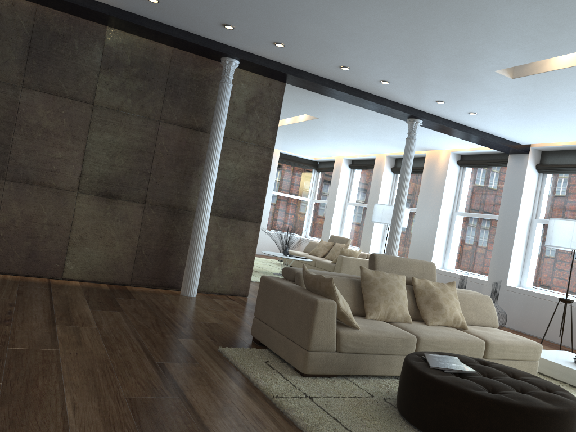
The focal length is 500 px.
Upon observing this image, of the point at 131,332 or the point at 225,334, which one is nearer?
the point at 131,332

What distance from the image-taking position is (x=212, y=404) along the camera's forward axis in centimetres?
283

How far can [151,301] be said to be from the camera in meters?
5.29

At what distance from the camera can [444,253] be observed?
32.8 ft

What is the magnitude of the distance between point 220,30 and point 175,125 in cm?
128

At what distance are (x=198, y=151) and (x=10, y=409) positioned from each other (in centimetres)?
422

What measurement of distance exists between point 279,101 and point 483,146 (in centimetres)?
421

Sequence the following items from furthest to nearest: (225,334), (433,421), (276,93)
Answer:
(276,93) > (225,334) > (433,421)

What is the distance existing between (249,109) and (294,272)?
2910 mm

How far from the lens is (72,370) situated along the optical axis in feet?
9.75

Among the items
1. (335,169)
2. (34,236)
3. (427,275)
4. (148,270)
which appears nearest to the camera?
(427,275)

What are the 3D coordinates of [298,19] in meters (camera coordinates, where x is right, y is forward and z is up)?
(0.10, 4.74, 1.86)

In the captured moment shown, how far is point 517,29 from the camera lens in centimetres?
414

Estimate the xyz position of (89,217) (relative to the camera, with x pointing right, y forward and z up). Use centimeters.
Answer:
(-227, 569, -2)

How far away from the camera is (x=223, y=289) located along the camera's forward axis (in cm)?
648

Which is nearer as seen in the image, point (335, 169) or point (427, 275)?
point (427, 275)

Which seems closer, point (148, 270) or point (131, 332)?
point (131, 332)

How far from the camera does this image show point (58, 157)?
5.50 m

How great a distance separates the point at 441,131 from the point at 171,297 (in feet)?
15.9

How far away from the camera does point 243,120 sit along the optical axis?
6.44 meters

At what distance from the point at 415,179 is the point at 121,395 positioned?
31.0ft

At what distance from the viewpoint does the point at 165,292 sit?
594 cm

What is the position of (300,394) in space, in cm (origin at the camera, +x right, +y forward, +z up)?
(8, 320, -115)
